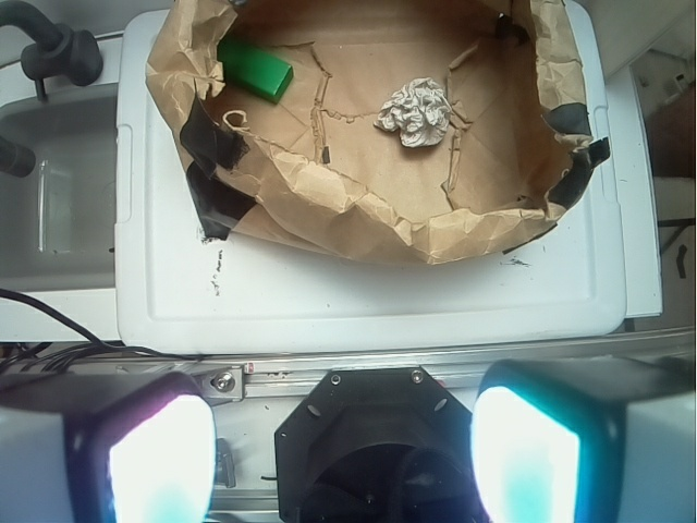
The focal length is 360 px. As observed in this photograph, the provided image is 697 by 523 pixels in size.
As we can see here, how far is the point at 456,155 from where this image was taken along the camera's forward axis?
0.269 m

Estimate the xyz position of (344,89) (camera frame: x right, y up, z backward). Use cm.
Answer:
(1.0, 13.5, -27.1)

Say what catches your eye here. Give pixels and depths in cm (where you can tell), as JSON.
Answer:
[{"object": "white paper", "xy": [414, 109]}, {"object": "green block", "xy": [256, 68], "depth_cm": 26.3}]

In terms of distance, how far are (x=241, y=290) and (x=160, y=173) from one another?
110 millimetres

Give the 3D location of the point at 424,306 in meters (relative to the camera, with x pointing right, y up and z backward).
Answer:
(0.069, -0.029, -0.265)

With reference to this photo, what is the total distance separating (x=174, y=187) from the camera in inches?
10.68

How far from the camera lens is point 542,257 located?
0.876 ft

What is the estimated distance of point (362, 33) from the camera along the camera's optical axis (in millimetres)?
271

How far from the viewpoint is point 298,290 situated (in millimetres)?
266

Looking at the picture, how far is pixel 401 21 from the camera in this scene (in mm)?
267

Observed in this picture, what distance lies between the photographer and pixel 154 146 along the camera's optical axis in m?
0.272

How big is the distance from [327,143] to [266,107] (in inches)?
2.16

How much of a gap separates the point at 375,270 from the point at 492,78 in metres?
0.172

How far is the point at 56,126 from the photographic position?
28.6cm

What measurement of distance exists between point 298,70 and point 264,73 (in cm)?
2.8
